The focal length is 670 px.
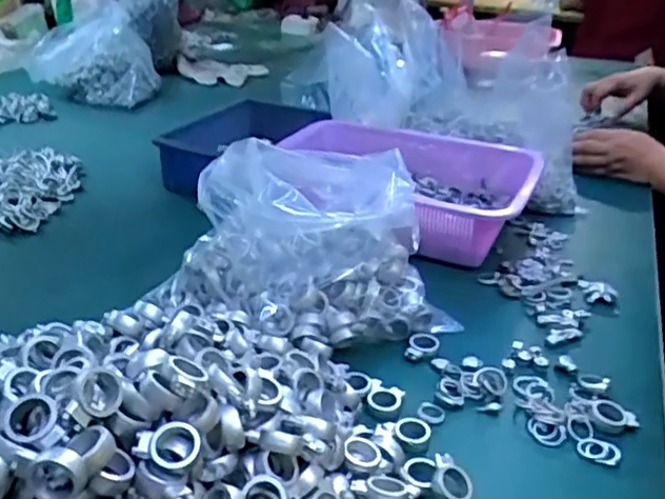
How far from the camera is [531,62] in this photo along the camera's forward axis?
41.92 inches

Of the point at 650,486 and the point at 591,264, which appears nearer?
the point at 650,486

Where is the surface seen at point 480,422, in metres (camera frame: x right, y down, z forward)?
(0.110, 0.129, 0.502)

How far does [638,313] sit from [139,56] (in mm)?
940

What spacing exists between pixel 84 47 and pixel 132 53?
0.08m

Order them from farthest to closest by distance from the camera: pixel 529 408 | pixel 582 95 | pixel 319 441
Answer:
pixel 582 95, pixel 529 408, pixel 319 441

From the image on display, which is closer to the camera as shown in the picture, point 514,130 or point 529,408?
point 529,408

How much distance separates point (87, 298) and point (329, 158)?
297 millimetres

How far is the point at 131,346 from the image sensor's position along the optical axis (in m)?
0.42

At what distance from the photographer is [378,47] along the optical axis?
86.9cm

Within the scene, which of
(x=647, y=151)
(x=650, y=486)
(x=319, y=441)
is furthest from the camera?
(x=647, y=151)

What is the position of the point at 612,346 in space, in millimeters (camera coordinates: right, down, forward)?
(241, 84, 582)

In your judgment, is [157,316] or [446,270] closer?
[157,316]

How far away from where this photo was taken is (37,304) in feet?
2.24

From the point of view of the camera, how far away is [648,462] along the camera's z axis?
0.47 m

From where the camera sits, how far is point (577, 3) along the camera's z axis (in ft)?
4.22

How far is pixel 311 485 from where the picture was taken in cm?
38.9

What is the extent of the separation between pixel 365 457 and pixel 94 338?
0.625ft

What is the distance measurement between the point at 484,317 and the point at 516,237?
0.17m

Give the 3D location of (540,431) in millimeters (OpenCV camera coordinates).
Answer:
(152, 132, 492)

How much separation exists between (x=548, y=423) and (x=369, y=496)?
170 mm

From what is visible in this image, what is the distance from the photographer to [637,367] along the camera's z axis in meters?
0.55

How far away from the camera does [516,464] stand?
467 mm
